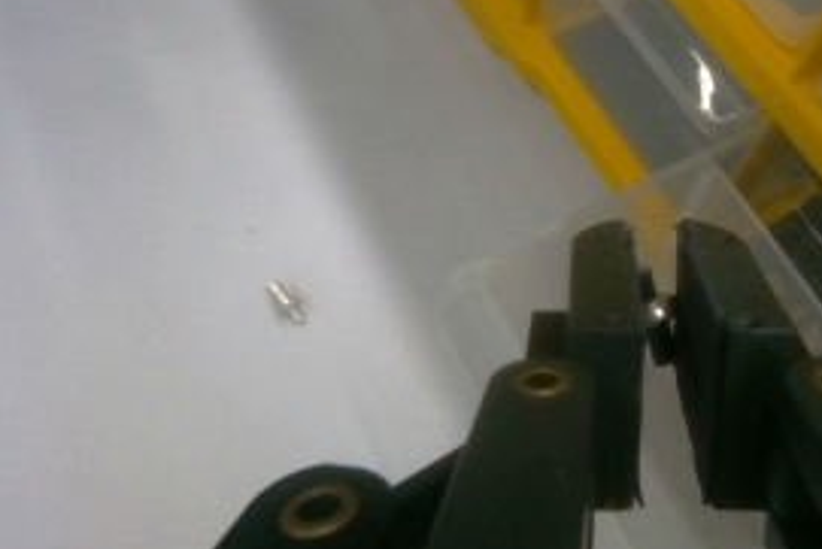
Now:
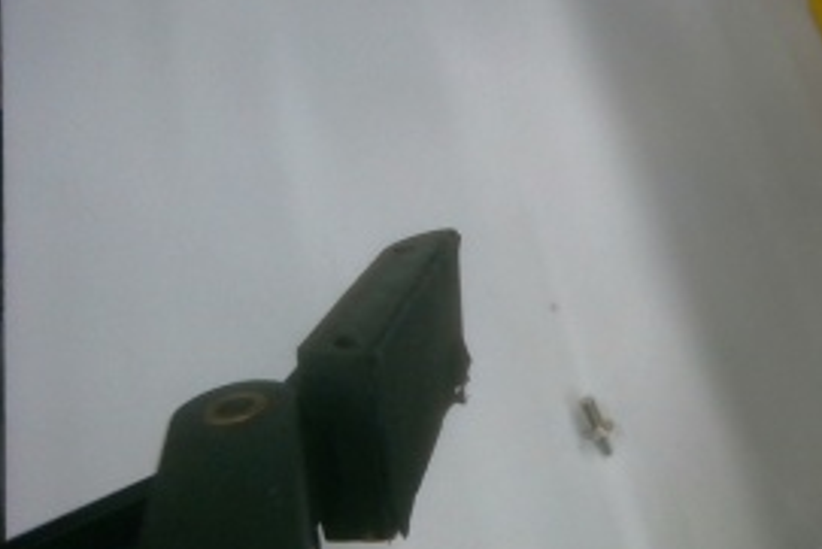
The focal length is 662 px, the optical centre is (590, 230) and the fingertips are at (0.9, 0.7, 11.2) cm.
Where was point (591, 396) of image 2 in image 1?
[276, 278]
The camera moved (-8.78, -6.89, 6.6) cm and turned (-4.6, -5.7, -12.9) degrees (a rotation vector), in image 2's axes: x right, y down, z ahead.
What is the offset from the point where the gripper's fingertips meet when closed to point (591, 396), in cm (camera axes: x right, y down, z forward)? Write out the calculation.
In image 1: (276, 278)
Lens distortion: small
With the camera's turn undone = (276, 278) rotated by (4.6, 5.7, 12.9) degrees = (356, 163)
Parallax in x = 356 - 591 = -235 px
Pixels from centre = 356 - 590 = -234 px
Depth = (focal length * move right - pixels from centre * move ahead) / parallax = (662 * (-8.78) - (-234) * 6.6) / (-235) = (-5812.36 - (-1544.4)) / (-235) = -4267.96 / (-235) = 18.2 cm
Right of the camera = (x - centre x) * depth / focal length = (591 - 590) * 18.2 / 662 = 0.0 cm
Down from the camera = (y - centre y) * depth / focal length = (396 - 230) * 18.2 / 662 = 4.6 cm
Offset = (right, down, depth) - fingertips = (0.0, 4.6, 18.2) - (0.9, 0.7, 11.2) = (-0.9, 3.9, 7.0) cm
Between the fingers? no
